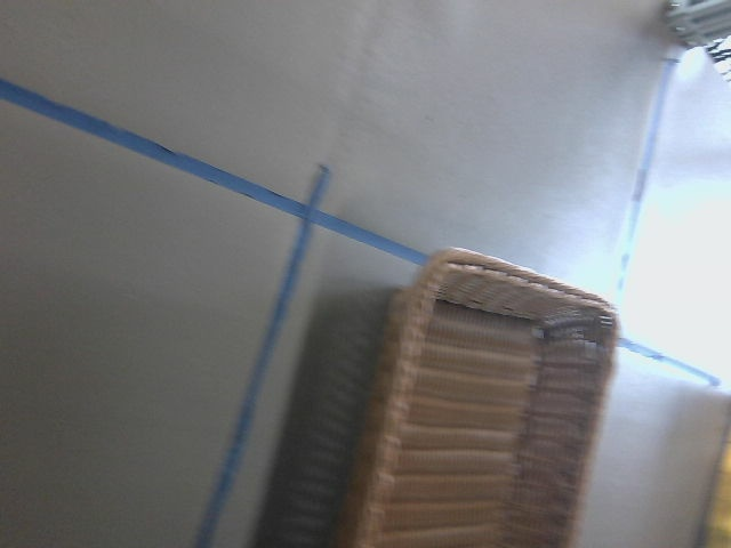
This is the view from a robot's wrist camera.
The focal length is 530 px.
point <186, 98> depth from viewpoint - 32.1 centimeters
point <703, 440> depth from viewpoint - 75.1 centimeters
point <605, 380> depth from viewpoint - 47.6 centimeters
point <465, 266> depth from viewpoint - 36.8 centimeters
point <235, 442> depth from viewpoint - 34.7 centimeters
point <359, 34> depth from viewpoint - 38.8 centimeters
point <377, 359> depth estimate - 40.6 centimeters
